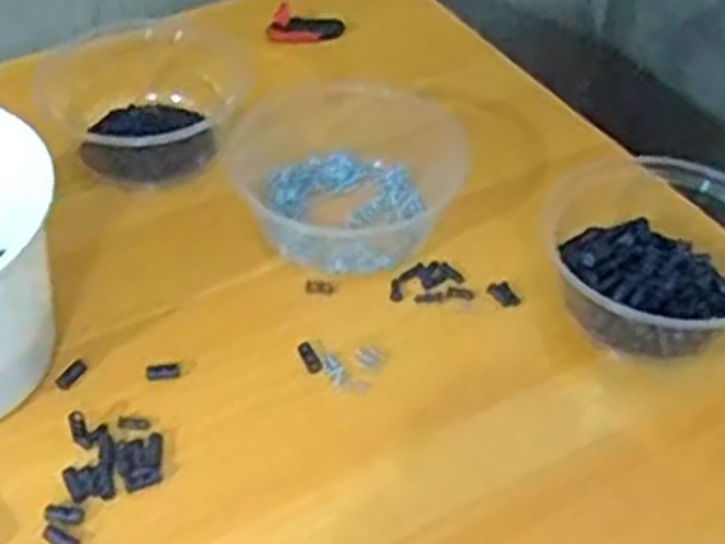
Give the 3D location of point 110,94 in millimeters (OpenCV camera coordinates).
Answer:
(-171, -121, 728)

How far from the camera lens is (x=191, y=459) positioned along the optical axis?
0.54m

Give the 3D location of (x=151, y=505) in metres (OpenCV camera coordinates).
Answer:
(-0.103, 0.114, 0.518)

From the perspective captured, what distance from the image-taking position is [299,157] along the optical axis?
0.69m

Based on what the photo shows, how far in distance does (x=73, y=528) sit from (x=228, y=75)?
337mm

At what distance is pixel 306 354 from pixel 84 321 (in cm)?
12.9

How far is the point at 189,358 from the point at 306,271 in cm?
9.1

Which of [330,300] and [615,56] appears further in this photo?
[615,56]

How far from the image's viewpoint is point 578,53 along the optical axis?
44.20 inches

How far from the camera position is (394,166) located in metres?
0.68

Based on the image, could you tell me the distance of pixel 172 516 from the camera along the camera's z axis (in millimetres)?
515

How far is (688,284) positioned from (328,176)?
0.757ft

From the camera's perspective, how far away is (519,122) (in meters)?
0.72

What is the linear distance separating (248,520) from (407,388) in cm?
11.5

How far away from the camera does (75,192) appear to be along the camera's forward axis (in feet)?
2.24

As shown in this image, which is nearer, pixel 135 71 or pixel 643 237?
pixel 643 237

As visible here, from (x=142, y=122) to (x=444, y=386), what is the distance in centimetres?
29.6

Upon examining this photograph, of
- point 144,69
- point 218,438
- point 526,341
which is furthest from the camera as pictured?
point 144,69

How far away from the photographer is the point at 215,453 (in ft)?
1.77

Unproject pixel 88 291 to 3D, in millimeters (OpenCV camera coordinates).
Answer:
(-159, 11, 619)

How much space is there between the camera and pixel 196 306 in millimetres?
612

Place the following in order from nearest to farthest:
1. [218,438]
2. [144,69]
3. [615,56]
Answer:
1. [218,438]
2. [144,69]
3. [615,56]

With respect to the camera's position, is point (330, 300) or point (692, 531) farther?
point (330, 300)
